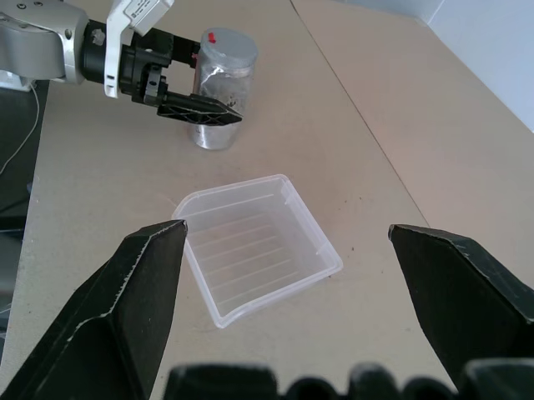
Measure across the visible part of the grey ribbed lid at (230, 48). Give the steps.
True size ≈ 5.1 cm
Edges: (201, 39), (256, 57)
Size in the image = √((256 − 201)² + (57 − 39)²) = 58 px
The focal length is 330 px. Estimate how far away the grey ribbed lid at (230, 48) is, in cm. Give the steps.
Distance = focal length × true size / size in the image = 330 × 5.1 / 58 = 29.0 cm
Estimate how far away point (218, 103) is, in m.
0.314
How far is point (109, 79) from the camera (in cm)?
27.0
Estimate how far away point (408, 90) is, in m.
0.596
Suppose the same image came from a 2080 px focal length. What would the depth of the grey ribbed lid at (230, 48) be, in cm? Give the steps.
Distance = focal length × true size / size in the image = 2080 × 5.1 / 58 = 182.9 cm
